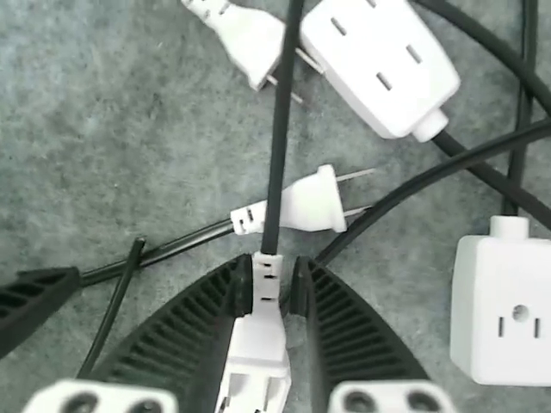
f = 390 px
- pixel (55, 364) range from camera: 15.3cm.
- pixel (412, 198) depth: 14.5cm.
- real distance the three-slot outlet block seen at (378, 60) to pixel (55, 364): 16.4cm.
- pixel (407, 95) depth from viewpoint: 12.2cm.
